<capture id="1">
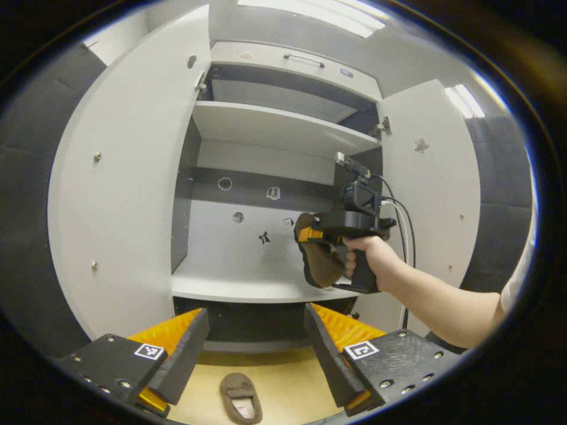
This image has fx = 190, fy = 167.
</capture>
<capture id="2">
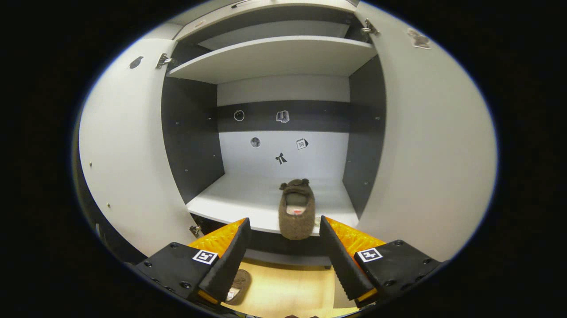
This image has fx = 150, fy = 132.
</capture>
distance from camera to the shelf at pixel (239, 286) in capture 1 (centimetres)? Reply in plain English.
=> 40.3 cm from the camera.
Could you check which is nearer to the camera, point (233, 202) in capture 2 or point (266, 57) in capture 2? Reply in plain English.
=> The closer one is point (266, 57) in capture 2.
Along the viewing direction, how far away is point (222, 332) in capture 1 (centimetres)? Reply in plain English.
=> That's 40.0 cm.
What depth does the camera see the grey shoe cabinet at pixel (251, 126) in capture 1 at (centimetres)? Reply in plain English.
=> That's 43.9 cm.
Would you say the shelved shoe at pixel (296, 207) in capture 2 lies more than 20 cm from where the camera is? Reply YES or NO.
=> YES
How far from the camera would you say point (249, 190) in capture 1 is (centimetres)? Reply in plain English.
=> Approximately 58.5 cm.
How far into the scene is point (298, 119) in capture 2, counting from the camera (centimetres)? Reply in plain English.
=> Close to 45.5 cm.
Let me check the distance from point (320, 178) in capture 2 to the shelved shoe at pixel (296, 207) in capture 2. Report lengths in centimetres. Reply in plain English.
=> Approximately 21.1 cm.
